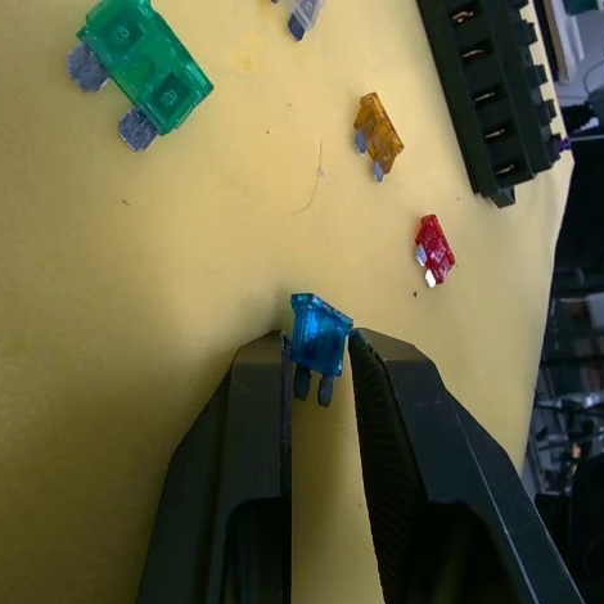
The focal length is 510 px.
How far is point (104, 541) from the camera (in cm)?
6.7
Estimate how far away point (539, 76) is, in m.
0.22
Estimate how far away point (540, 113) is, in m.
0.21
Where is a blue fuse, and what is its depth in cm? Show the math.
Pixel: (319, 338)
Edge pixels: (321, 300), (321, 405)
Size in pixels = 405 − 300 = 105 px
True size ≈ 2.1 cm
Distance from the camera = focal length × true size / size in pixels = 510 × 2.1 / 105 = 10.2 cm
